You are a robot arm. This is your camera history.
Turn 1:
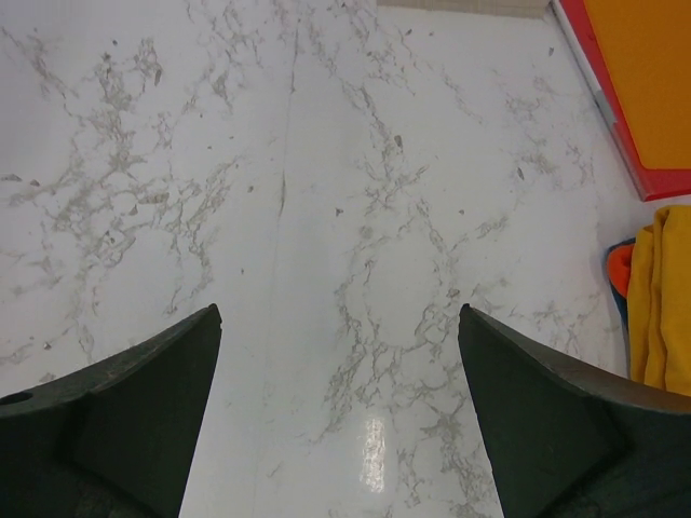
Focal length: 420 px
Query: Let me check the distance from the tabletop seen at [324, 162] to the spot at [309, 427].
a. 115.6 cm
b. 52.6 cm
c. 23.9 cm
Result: c
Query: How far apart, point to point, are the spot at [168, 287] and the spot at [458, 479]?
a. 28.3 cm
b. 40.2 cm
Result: a
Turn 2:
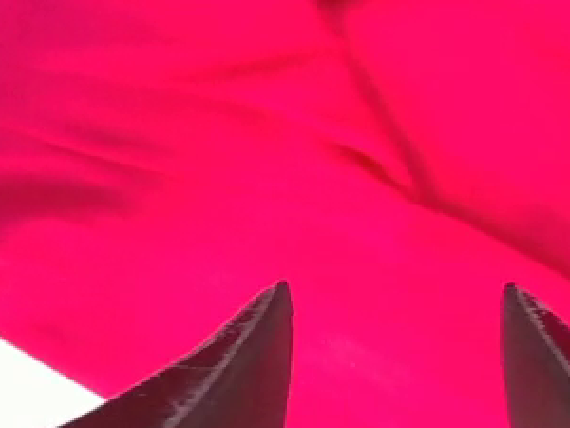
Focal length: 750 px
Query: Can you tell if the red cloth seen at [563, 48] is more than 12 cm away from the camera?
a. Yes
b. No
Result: a
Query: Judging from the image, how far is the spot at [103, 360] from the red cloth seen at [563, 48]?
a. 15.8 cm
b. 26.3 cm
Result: a
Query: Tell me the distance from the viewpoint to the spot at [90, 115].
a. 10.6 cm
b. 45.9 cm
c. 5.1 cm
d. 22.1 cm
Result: d
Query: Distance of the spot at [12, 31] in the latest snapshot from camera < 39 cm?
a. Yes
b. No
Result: a
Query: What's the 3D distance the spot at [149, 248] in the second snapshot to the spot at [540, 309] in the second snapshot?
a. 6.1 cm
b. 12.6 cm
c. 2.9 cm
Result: b
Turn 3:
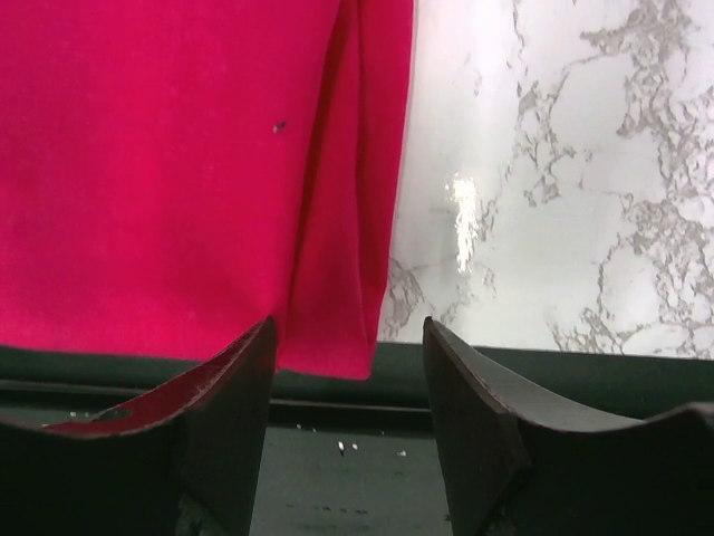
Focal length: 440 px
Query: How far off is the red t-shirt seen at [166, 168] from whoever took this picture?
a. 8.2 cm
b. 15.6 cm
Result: b
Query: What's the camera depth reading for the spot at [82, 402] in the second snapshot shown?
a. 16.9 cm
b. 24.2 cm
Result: b
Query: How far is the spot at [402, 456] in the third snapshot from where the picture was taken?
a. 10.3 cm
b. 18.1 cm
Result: b
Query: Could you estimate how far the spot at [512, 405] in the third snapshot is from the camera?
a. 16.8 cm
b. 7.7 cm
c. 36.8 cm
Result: b
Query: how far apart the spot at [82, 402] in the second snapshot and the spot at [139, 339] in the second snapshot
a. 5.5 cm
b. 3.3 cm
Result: b
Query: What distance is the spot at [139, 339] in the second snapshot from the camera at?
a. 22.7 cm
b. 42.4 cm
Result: a
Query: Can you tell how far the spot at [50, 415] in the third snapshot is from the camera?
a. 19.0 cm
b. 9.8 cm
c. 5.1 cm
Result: a
